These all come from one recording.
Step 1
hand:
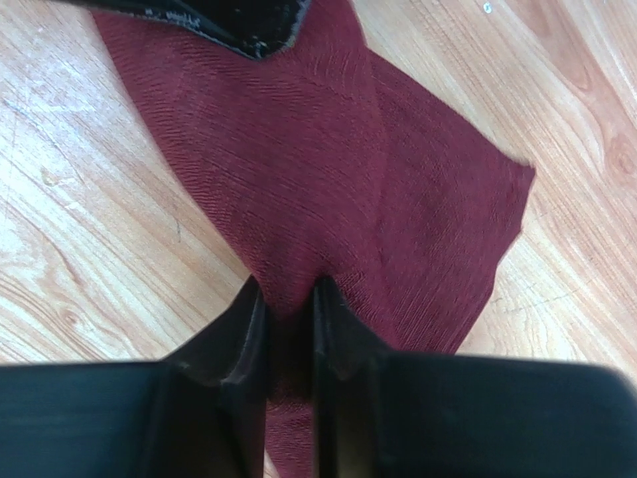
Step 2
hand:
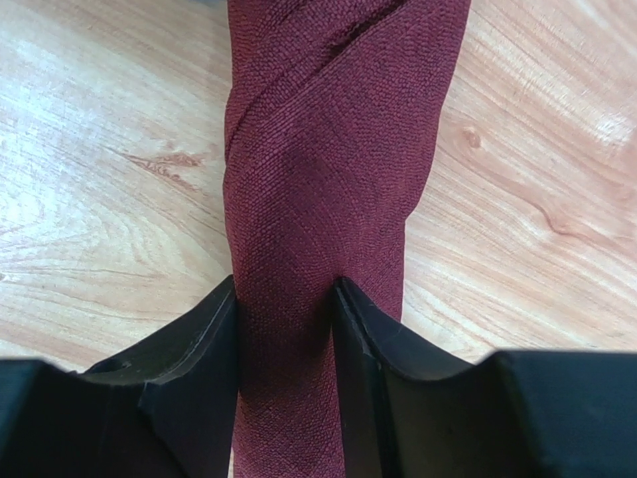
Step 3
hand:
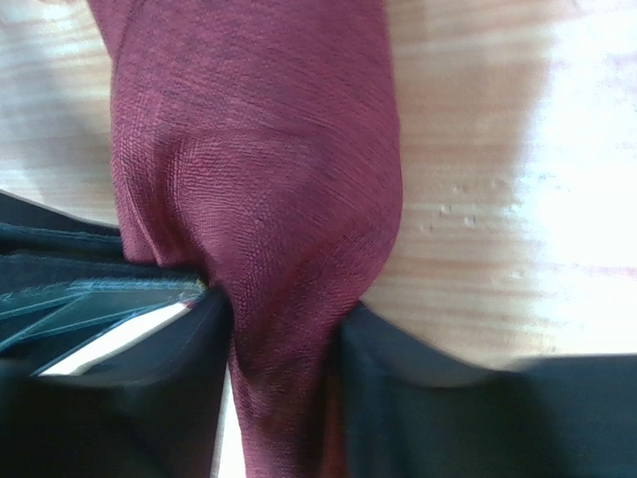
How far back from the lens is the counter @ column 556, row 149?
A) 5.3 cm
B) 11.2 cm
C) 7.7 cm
B
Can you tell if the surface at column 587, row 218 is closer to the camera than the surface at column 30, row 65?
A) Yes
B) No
A
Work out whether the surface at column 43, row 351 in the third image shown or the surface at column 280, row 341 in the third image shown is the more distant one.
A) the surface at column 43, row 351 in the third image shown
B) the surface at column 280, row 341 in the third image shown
A
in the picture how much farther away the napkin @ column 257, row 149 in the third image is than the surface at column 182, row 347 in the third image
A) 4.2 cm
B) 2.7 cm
B
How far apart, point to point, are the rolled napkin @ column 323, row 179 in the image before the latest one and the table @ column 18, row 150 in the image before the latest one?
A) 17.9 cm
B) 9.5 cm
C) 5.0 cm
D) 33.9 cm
B
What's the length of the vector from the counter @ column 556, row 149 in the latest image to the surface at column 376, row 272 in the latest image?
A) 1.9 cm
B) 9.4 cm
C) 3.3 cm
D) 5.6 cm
D
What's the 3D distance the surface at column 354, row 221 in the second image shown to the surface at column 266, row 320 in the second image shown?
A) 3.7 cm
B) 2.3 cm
A
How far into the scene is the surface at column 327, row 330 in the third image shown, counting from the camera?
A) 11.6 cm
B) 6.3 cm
A
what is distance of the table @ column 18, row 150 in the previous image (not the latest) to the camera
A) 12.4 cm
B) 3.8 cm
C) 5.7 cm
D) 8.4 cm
A
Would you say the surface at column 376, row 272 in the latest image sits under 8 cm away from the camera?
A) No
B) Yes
A
